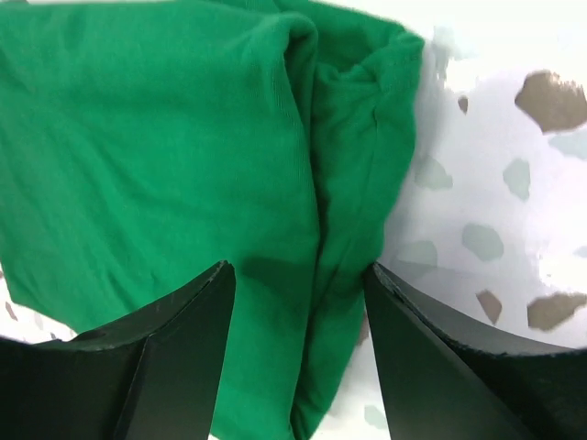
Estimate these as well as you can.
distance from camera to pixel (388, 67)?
11.1 cm
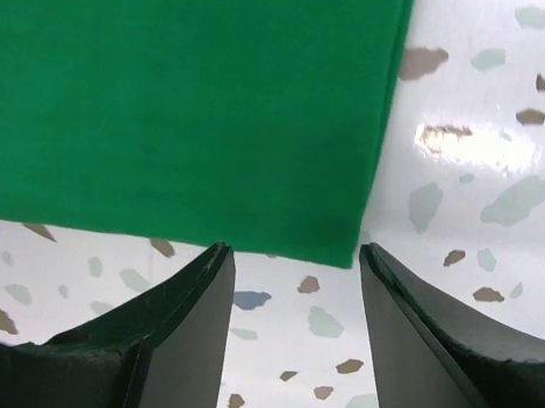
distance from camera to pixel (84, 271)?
23.0 cm
